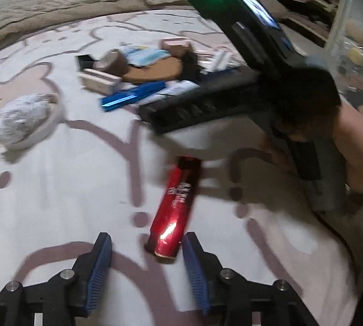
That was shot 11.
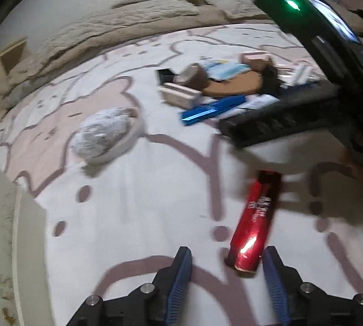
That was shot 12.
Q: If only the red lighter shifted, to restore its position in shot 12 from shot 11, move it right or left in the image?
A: right
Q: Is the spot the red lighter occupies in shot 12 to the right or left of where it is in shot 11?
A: right
